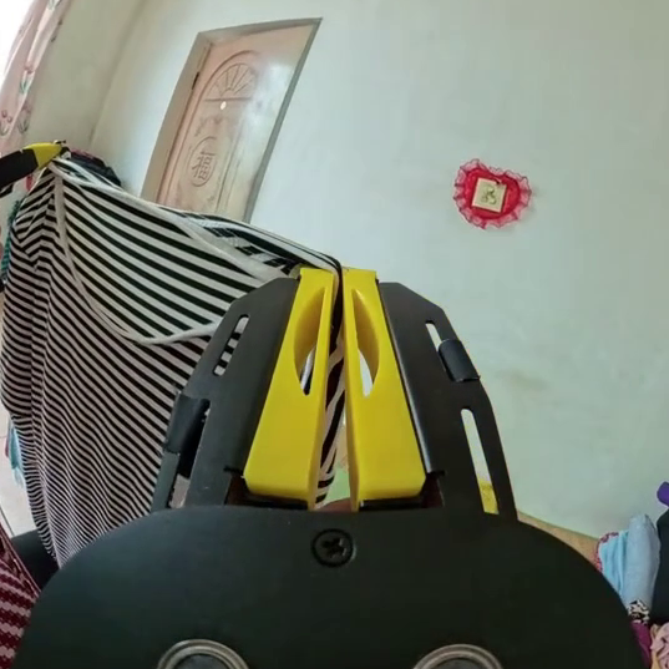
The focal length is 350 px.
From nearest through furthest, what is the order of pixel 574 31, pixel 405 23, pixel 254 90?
pixel 574 31
pixel 405 23
pixel 254 90

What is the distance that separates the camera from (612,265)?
1276mm

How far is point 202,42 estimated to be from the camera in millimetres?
2450

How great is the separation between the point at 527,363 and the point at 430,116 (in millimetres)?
1378

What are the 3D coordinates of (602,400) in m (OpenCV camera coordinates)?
(1.230, 0.350, 1.339)

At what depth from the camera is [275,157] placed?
210.4 centimetres

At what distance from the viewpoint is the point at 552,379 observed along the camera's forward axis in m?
1.452

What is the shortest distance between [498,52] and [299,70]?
53.33 inches

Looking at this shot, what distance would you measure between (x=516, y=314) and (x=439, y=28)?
1.704m

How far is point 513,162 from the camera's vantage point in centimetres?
144.7

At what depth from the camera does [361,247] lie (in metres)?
1.876

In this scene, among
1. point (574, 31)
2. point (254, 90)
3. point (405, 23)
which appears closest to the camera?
point (574, 31)

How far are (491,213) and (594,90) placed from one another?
87.2cm

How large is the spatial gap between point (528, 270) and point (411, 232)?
628mm

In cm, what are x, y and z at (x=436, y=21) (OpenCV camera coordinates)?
(62.0, -181.6, 147.2)

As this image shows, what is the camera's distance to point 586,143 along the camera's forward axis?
4.072ft

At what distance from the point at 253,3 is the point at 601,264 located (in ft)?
10.822

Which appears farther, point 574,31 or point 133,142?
point 133,142

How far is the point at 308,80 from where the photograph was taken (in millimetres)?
1937

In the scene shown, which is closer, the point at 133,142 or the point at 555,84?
the point at 555,84

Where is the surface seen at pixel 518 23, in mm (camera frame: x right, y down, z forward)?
(1036, -1654, 1247)

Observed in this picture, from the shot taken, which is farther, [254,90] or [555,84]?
[254,90]

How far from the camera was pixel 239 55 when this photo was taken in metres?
2.295
